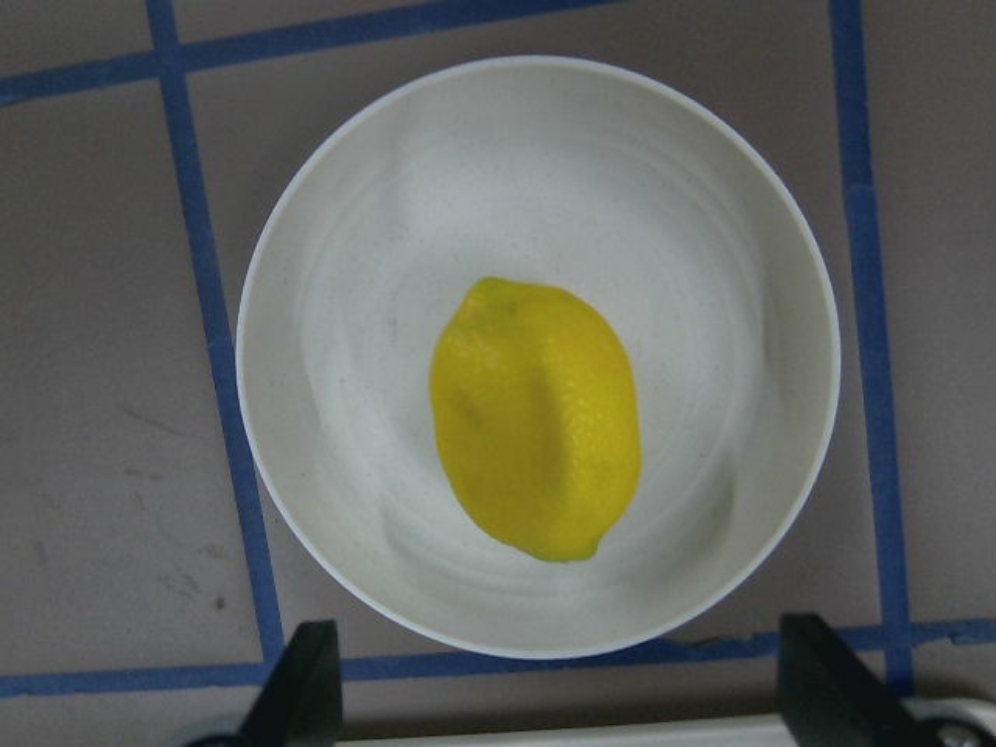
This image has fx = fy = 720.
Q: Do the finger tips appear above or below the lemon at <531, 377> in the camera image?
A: below
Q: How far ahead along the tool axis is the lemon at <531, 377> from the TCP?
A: 4.9 centimetres
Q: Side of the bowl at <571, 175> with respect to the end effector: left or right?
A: right
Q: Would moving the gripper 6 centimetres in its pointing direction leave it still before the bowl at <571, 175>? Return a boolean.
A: true
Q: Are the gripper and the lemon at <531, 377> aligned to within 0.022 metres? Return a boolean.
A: false
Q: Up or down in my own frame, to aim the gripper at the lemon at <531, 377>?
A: up
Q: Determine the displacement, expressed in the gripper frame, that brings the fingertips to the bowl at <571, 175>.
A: 1.2 centimetres to the right / 11.5 centimetres up / 10.2 centimetres forward
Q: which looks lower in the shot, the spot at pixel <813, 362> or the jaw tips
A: the jaw tips
